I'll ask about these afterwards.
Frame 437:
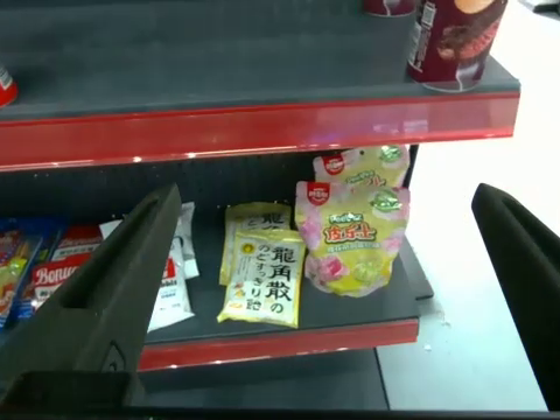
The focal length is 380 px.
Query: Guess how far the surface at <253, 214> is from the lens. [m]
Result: 0.802
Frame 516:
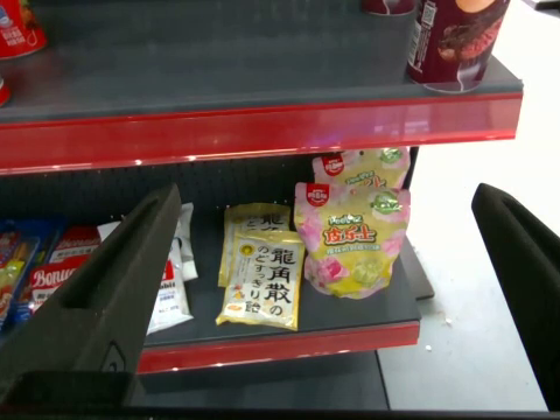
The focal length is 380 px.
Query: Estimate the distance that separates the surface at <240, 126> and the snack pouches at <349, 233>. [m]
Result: 0.339
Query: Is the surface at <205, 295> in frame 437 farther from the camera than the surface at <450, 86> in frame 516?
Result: Yes
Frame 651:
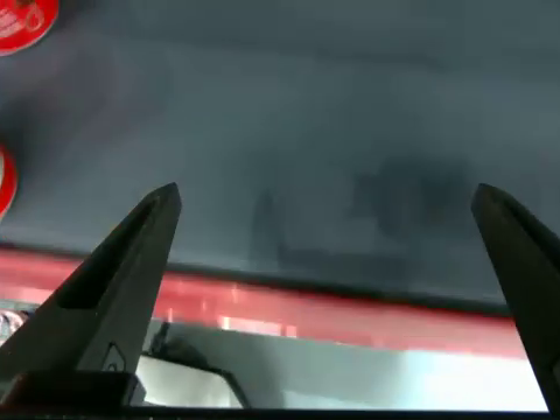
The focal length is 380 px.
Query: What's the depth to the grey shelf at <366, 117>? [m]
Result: 0.228
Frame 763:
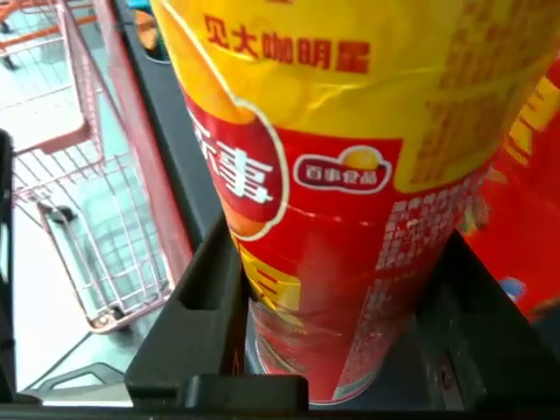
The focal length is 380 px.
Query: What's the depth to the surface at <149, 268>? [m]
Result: 1.251
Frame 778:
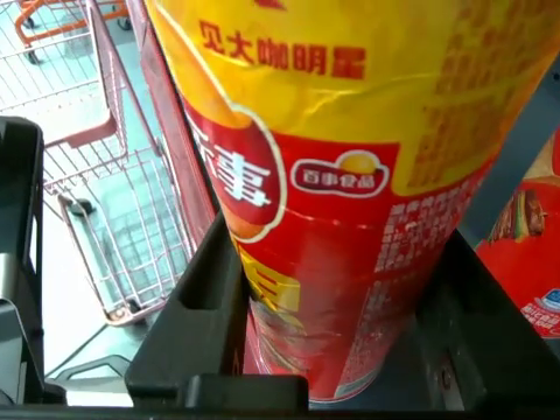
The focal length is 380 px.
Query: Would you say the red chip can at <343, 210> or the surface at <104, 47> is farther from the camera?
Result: surface at <104, 47>
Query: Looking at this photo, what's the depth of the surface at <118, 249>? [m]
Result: 1.279
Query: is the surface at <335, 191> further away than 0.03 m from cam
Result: Yes
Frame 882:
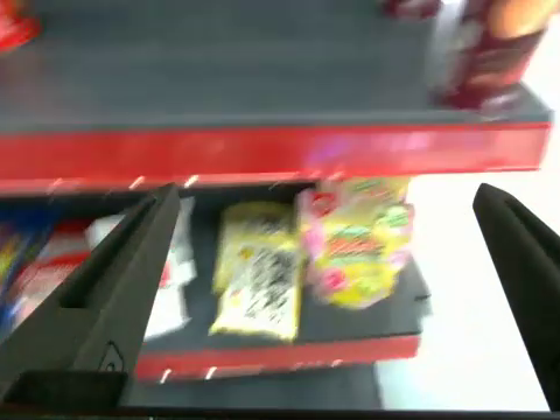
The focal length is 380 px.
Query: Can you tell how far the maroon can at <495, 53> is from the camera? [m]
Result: 0.253
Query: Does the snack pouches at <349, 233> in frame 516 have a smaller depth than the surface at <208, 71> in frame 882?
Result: No
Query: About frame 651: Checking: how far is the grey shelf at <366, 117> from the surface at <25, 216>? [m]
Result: 0.202
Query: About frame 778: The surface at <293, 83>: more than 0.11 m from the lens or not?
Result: No
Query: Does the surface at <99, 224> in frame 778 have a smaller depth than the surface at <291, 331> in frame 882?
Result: No
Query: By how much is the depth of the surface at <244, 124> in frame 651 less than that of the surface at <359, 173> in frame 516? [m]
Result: 0.345
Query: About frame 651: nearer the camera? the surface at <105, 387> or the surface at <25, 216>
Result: surface at <105, 387>
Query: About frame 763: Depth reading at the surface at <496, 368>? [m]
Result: 0.069
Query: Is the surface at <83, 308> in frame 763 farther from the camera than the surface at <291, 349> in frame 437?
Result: Yes
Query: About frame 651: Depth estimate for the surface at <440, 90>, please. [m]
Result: 0.231
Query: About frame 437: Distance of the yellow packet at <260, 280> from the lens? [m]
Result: 0.684
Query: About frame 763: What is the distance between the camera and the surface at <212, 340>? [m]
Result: 0.077
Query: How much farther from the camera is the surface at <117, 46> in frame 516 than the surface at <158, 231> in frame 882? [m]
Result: 0.308
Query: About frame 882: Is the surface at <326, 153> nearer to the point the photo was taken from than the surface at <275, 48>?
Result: Yes
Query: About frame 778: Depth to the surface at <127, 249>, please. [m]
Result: 1.300
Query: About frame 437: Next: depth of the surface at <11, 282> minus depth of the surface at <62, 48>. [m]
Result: 0.260
